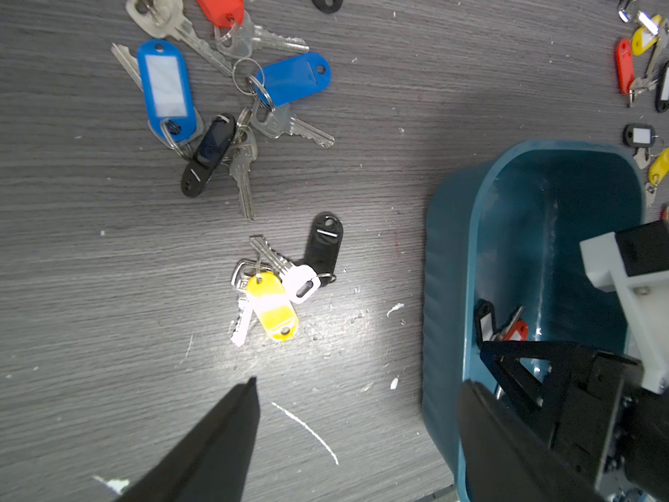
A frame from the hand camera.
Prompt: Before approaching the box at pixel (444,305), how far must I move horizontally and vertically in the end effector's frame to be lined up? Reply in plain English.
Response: It's 6.2 cm right and 3.1 cm down in the gripper's frame.

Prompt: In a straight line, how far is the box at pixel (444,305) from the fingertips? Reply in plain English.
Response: Approximately 11.1 cm.

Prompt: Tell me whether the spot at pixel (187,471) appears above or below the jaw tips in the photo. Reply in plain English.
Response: The spot at pixel (187,471) appears below the jaw tips in the photo.

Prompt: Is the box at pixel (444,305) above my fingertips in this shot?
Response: Yes.

